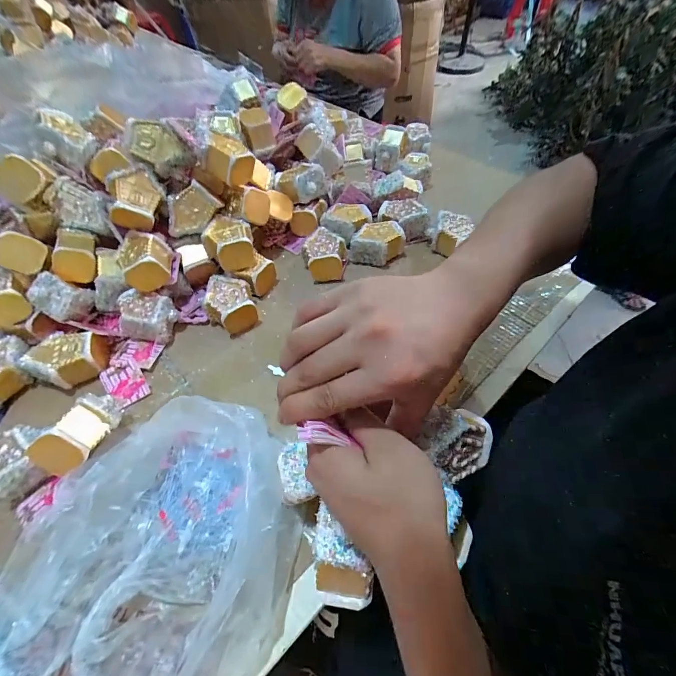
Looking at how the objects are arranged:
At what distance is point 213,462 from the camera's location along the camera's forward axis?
36.9 cm

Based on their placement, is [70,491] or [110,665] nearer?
[110,665]

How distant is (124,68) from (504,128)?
92.54 inches

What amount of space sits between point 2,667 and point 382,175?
82.8cm

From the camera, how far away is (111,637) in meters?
0.275

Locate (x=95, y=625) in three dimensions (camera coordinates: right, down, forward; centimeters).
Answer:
(-19.6, 23.3, 27.8)

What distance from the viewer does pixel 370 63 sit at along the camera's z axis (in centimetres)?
101.3

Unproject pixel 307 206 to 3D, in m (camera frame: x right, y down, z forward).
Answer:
(-0.053, -0.228, 0.595)

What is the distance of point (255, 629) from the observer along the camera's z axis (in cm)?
27.4

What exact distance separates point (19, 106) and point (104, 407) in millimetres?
553

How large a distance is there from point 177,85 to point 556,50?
236.8cm

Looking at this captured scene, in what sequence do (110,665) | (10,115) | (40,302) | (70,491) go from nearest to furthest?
(110,665), (70,491), (40,302), (10,115)

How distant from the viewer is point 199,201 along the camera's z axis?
19.35 inches

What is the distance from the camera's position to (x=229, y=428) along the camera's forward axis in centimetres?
34.6

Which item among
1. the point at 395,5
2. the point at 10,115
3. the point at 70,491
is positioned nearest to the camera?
the point at 70,491

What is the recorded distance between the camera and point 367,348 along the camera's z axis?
0.198 metres

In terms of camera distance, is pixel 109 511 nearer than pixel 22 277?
Yes

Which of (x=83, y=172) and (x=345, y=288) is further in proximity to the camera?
(x=83, y=172)

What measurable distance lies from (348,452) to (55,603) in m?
0.318

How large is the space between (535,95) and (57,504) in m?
2.892

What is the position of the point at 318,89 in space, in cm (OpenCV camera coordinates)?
(-6.3, -80.7, 111.7)

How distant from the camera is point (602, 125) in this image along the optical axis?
175.3 centimetres

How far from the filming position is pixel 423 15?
163.3 cm
